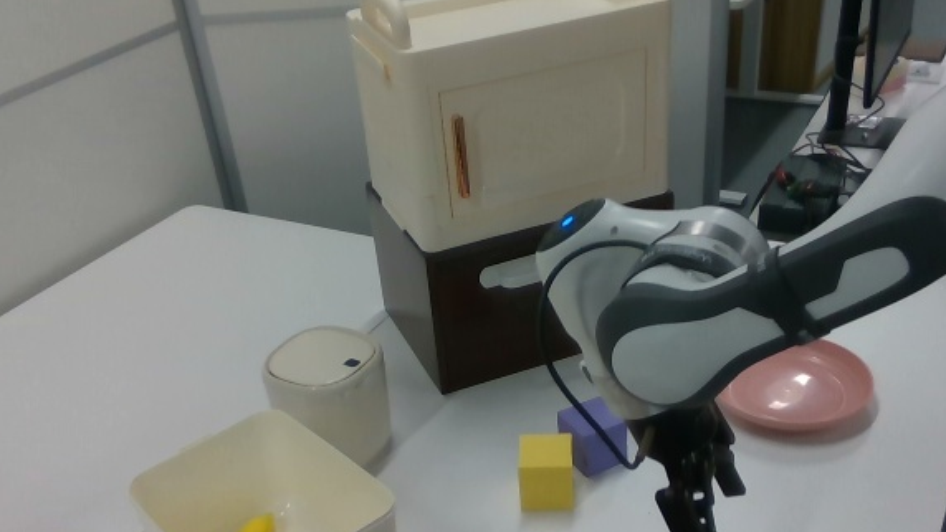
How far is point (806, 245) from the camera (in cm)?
64.2
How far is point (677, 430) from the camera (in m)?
0.863
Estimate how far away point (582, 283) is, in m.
0.799
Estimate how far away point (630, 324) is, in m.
0.702
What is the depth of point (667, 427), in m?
0.862
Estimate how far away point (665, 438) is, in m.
0.869
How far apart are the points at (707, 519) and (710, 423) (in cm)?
8.6
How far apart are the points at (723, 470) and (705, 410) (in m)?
0.123
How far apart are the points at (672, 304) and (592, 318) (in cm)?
13.0
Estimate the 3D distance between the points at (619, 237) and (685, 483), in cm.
23.8
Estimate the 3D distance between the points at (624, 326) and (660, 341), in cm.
2.9
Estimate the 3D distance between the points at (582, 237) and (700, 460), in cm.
24.9
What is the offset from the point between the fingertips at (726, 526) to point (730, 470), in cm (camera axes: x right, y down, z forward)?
0.7, -5.1, 1.6
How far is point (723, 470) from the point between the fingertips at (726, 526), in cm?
5.4
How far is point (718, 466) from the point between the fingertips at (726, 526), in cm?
5.7
